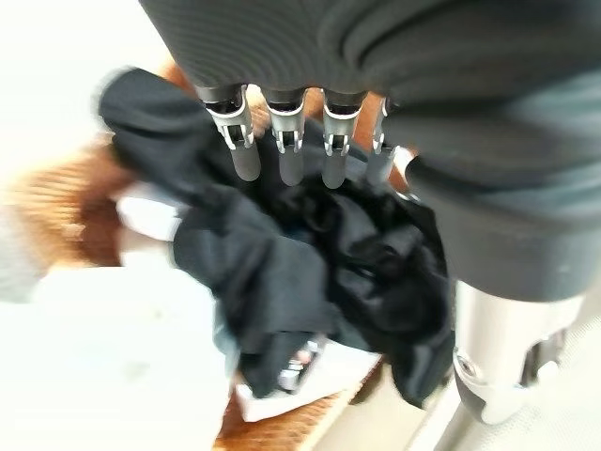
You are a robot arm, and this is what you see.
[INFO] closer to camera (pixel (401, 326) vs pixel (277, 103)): Pixel (277, 103)
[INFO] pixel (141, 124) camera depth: 0.200 m
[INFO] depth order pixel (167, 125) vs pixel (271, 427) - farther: Pixel (271, 427)
